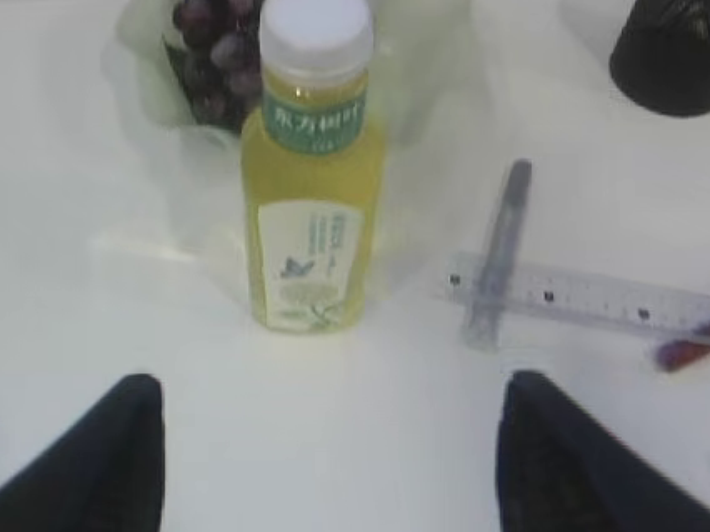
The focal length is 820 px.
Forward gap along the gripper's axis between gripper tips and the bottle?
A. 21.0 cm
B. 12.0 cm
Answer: A. 21.0 cm
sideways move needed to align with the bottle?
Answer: left by 0.5 cm
